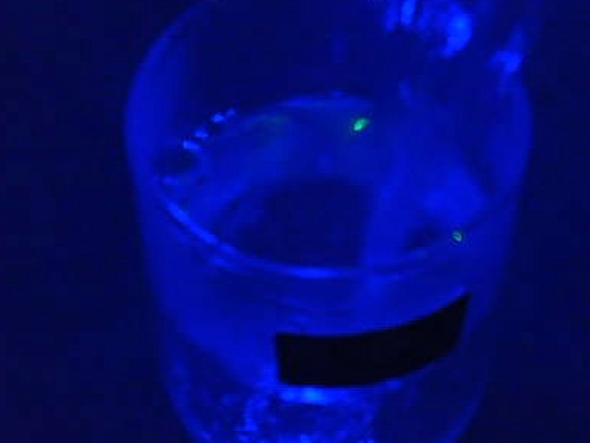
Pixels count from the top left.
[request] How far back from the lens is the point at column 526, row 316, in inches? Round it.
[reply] roughly 13 in
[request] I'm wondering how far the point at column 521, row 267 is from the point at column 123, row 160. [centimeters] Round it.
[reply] roughly 22 cm
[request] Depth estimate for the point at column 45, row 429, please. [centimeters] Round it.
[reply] roughly 30 cm
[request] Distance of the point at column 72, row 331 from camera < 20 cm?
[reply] no
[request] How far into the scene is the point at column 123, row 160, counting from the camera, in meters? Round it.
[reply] roughly 0.38 m
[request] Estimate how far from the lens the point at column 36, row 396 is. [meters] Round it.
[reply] roughly 0.31 m
